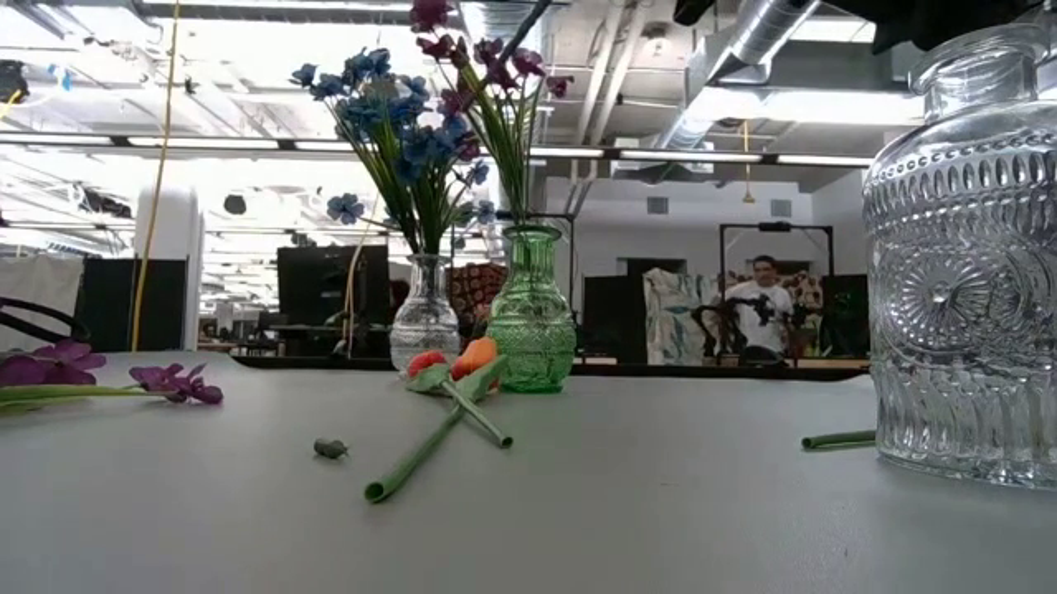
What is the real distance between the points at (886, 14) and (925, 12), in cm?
2.4
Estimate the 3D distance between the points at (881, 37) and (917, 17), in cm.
2.6
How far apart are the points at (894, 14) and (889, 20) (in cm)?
0.5
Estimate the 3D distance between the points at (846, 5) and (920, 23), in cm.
4.8
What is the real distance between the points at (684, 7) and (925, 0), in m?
0.155
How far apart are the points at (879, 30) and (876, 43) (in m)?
0.010
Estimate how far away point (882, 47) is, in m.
0.373
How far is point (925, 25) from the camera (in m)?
0.359
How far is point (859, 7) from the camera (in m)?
0.369
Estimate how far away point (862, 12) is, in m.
0.373
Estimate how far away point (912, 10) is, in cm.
35.2
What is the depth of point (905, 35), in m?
0.357
